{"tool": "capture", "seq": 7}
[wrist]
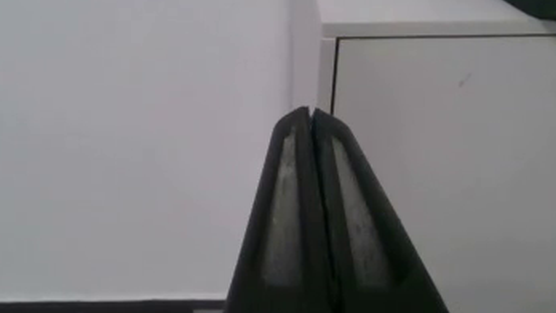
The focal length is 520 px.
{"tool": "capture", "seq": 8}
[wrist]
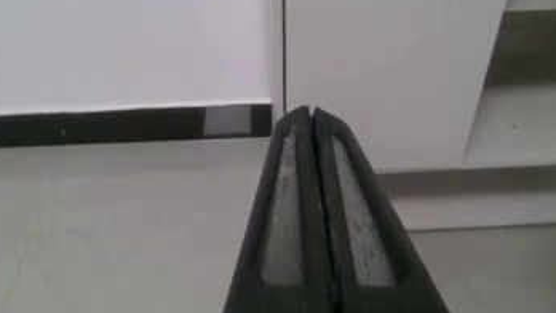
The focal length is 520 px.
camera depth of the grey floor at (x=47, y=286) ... 0.687 metres
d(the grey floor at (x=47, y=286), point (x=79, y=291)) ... 0.045 metres
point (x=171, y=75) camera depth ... 0.819 metres
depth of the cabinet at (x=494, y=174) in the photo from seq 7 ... 0.355 metres
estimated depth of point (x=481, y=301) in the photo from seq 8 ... 0.686 metres
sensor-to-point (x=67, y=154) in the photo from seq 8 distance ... 0.854 metres
